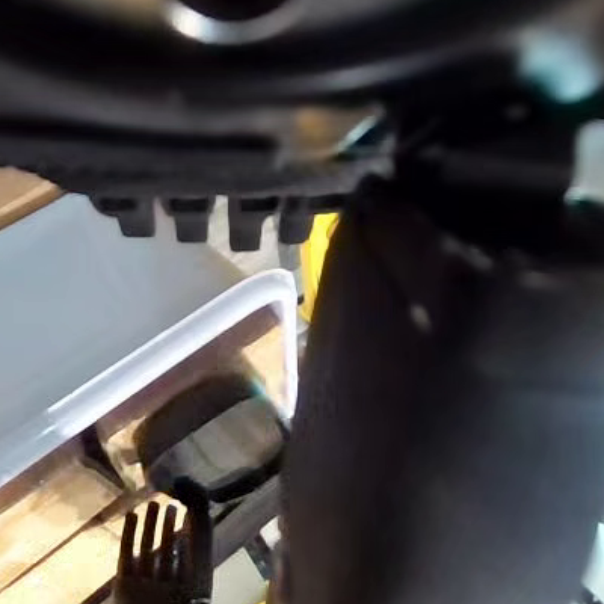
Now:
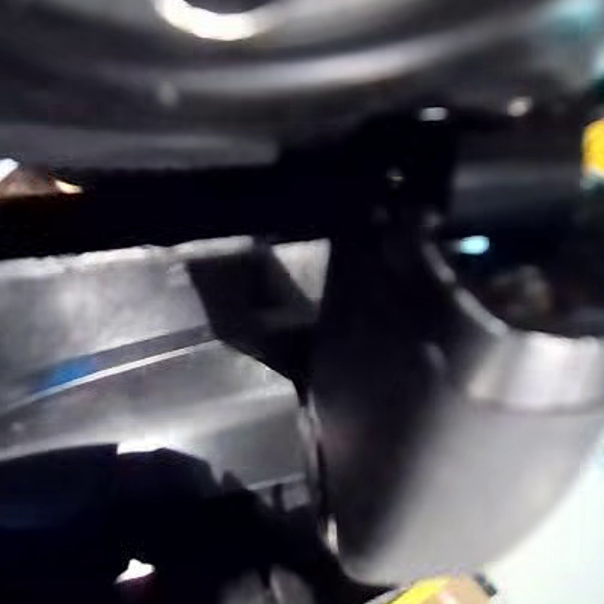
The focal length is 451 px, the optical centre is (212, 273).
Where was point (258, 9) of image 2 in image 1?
moved
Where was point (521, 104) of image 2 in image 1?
moved
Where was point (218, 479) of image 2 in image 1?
out of view
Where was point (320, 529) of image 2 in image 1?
out of view
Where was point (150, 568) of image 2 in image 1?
out of view
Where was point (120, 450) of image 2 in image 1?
out of view
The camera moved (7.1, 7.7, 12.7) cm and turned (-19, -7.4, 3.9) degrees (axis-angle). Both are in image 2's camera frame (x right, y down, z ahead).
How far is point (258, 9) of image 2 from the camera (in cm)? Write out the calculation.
Match in image 1: it moved, so can't triangulate
Depth ≈ 4.8 cm
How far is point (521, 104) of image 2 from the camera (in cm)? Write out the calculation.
Match in image 1: it moved, so can't triangulate
Depth ≈ 5.1 cm
